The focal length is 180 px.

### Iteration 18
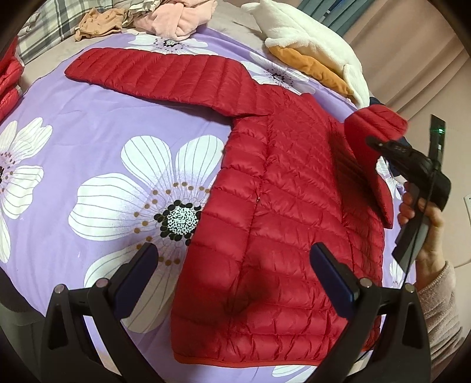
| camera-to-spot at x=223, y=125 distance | 10.7 inches |
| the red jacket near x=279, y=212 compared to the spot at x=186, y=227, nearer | the spot at x=186, y=227 |
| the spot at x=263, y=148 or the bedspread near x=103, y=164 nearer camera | the bedspread near x=103, y=164 |
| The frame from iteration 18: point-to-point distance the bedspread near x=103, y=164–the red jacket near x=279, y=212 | 8.7 inches |
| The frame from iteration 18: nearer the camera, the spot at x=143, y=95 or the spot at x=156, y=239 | the spot at x=156, y=239 |

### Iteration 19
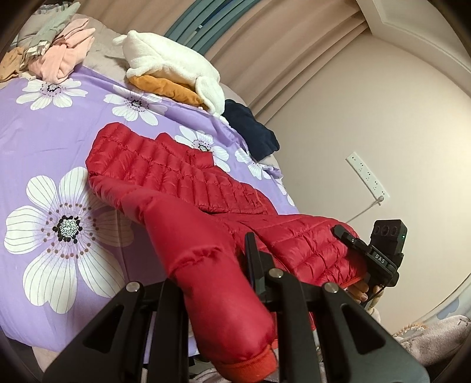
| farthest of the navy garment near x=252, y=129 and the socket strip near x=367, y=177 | the socket strip |
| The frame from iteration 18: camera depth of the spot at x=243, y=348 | 4.8 inches |
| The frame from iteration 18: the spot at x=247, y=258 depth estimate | 6.8 inches |
